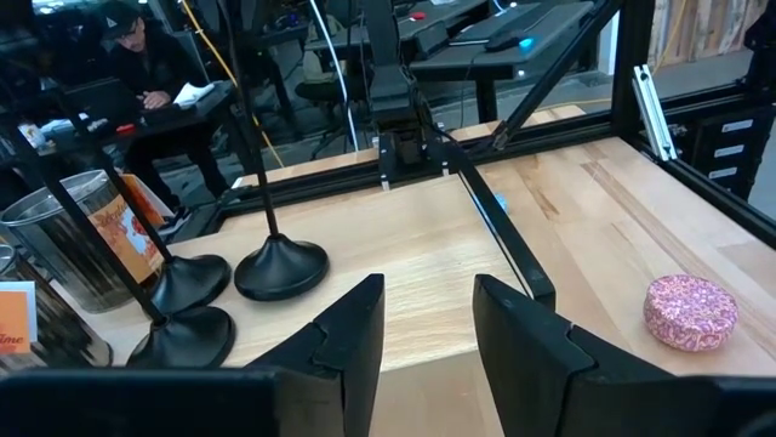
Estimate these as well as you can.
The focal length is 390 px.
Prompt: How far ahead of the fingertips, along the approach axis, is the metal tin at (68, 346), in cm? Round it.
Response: 10 cm

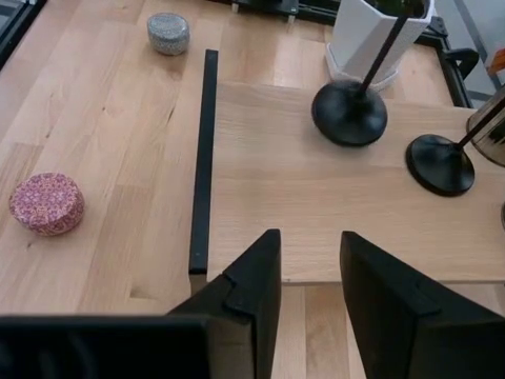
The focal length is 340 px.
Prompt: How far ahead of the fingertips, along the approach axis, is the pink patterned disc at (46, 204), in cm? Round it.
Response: 21 cm

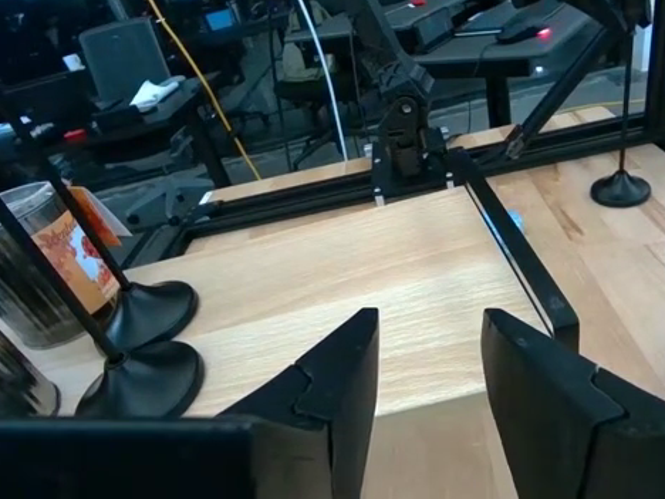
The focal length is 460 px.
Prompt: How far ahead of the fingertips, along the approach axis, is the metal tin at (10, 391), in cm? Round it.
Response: 10 cm

